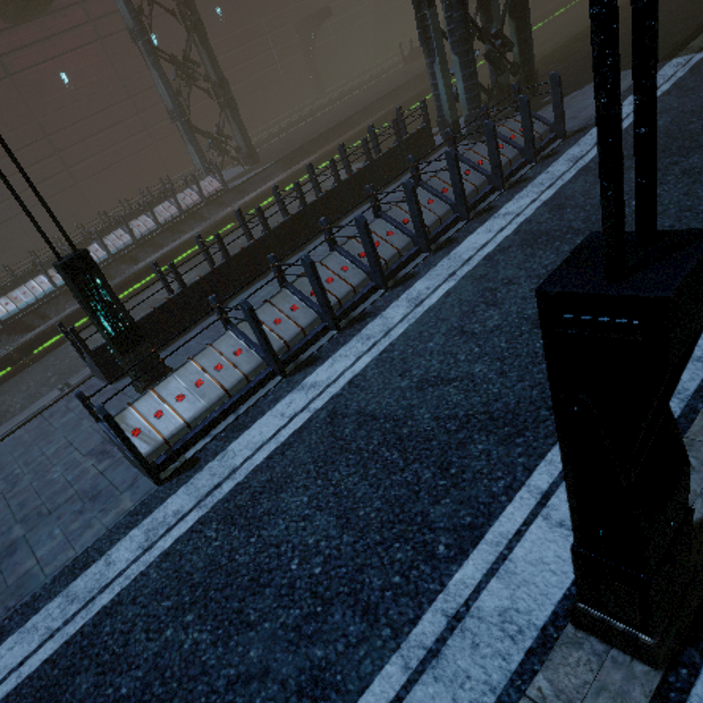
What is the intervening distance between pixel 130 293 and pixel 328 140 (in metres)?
13.0

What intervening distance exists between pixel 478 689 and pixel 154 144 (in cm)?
3806

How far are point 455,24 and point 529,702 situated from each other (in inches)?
546

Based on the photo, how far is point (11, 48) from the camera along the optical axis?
1120 inches

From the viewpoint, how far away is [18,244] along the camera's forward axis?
29.6 m

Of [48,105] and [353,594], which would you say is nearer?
[353,594]

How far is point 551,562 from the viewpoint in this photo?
3750 millimetres

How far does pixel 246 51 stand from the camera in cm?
3833

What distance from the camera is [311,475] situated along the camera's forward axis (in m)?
5.40

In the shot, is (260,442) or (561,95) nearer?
(260,442)

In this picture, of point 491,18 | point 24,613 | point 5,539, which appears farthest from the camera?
point 491,18

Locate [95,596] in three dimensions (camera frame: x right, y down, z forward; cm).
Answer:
(-271, 259, 488)

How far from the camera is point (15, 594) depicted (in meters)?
5.30

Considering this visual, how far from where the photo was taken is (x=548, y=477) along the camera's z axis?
174 inches

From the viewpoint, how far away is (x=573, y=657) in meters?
3.13

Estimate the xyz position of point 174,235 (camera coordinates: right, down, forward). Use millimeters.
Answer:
(-7353, -4689, 21049)

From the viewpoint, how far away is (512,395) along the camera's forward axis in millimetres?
5458

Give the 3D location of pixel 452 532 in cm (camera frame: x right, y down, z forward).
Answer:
(84, 155, 422)

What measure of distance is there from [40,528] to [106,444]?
1.62 metres

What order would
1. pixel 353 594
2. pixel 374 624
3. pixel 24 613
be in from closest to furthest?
1. pixel 374 624
2. pixel 353 594
3. pixel 24 613

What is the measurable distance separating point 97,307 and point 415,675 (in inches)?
275

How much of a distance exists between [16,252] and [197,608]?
32.4m

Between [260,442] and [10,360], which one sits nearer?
[260,442]
